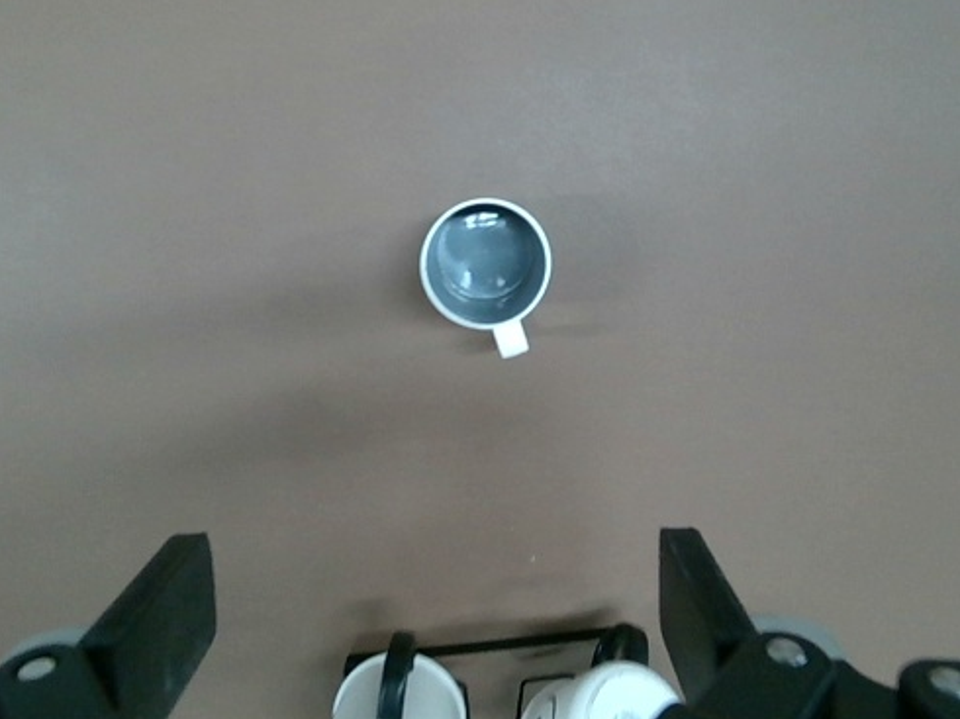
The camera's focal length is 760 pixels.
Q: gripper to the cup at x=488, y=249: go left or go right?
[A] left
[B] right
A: B
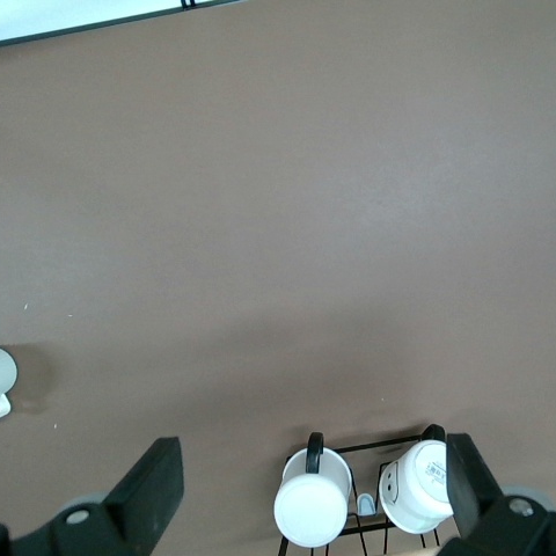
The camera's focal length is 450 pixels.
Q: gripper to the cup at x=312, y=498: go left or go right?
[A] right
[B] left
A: B
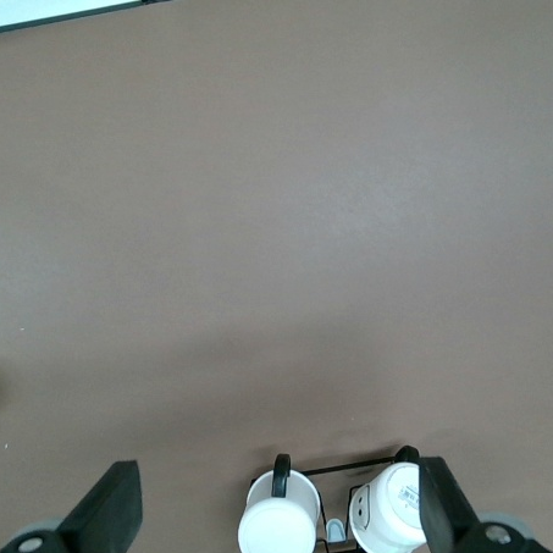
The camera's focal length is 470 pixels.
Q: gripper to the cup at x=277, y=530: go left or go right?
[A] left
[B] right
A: A
